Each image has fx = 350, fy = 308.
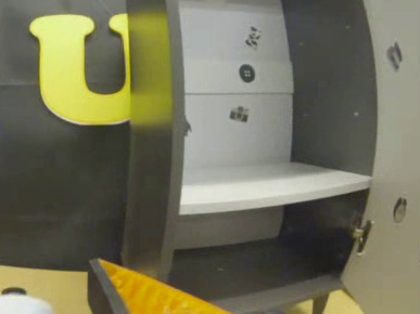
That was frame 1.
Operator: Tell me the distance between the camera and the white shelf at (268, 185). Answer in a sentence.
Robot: Along the camera's viewing axis, the white shelf at (268, 185) is 23.4 in out.
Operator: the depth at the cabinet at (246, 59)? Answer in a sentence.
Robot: The distance between the lens and the cabinet at (246, 59) is 31.1 in.
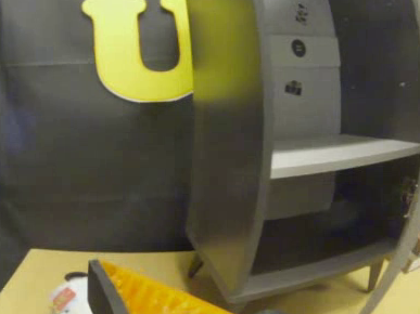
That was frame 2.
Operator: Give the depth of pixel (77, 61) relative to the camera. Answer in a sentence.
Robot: In this image, the depth of pixel (77, 61) is roughly 33.7 in.
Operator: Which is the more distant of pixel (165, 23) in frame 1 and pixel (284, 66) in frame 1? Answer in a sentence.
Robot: Looking at pixel (165, 23) in frame 1 and pixel (284, 66) in frame 1, the one further back is pixel (284, 66) in frame 1.
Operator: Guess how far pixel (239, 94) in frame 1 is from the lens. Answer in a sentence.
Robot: Relative to the camera, pixel (239, 94) in frame 1 sits at a depth of 31.1 in.
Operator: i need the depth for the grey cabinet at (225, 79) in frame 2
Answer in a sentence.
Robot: From the lens, the grey cabinet at (225, 79) in frame 2 is about 23.4 in away.
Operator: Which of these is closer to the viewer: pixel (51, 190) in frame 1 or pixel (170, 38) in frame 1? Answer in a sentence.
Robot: Between pixel (51, 190) in frame 1 and pixel (170, 38) in frame 1, the one that comes first in depth is pixel (170, 38) in frame 1.
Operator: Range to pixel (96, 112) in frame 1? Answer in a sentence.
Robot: The camera is separated from pixel (96, 112) in frame 1 by 34.3 in.
